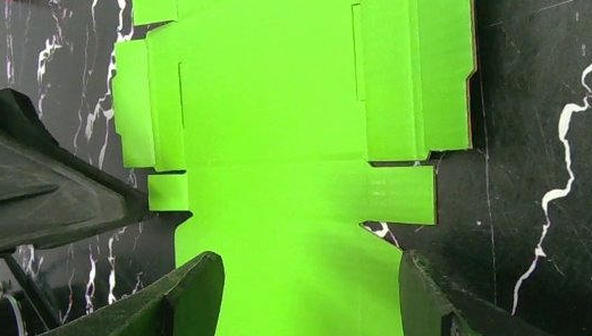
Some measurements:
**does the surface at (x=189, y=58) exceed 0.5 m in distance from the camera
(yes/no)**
No.

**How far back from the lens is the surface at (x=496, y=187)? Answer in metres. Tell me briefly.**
Looks like 0.15 m.

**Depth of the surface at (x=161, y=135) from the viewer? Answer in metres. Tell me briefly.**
The depth is 0.28 m.

